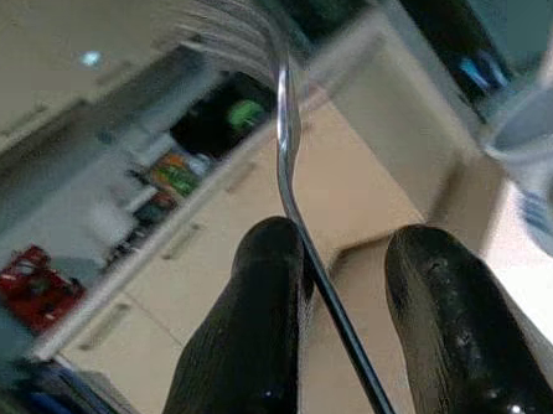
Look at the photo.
Input: Taking 10 centimetres as the threshold, is the surface at (427, 280) beyond it from the camera? Return a boolean.
Output: False
Input: Could you estimate how far the surface at (242, 263) is from the camera?
Output: 8.4 centimetres
Input: Which sits in front relative to the camera, the surface at (539, 267) or the surface at (513, 329)?
Output: The surface at (513, 329)
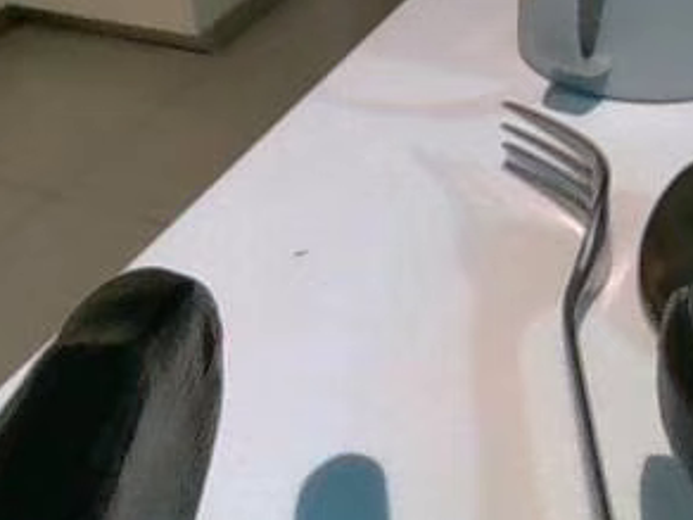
Input: Taking 10 centimetres as the threshold, is the surface at (96, 404) beyond it from the camera? Return a boolean.
Output: False
Input: Could you estimate how far the surface at (499, 426) is from the camera?
Output: 18.2 centimetres
Input: Which sits in front relative to the camera, the surface at (492, 89) or the surface at (248, 274)?
Output: The surface at (248, 274)
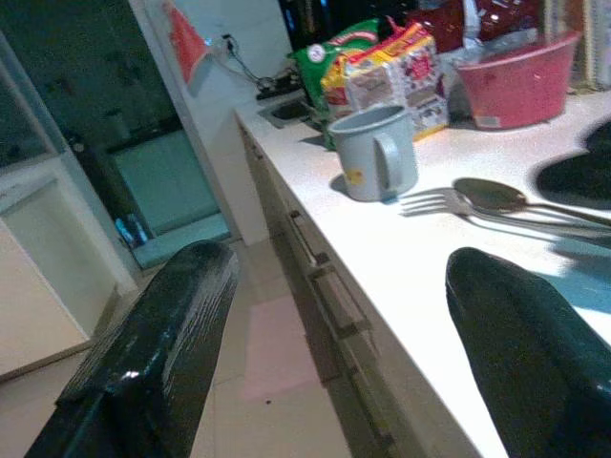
Input: Taking 15 centimetres as the threshold, is the surface at (548, 312) beyond it from the camera? Return a boolean.
Output: False
Input: Could you estimate how far the surface at (359, 401) is from the camera?
Output: 107.7 centimetres
Input: Which sits in front relative to the camera, the surface at (197, 325) or the surface at (422, 68)?
Output: The surface at (197, 325)
